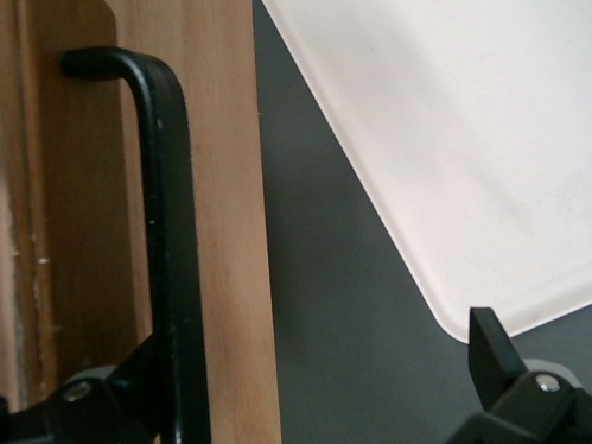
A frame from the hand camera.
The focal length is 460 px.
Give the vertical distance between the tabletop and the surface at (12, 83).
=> 27.9 centimeters
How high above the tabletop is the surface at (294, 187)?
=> 0.0 centimeters
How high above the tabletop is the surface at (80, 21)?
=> 25.9 centimeters
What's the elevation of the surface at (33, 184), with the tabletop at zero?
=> 27.9 centimeters
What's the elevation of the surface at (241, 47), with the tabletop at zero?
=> 17.2 centimeters
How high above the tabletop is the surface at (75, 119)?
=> 26.5 centimeters
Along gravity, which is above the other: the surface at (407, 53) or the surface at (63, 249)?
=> the surface at (63, 249)
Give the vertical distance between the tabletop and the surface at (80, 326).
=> 27.1 centimeters
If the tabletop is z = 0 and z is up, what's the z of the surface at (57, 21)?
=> 26.7 centimeters
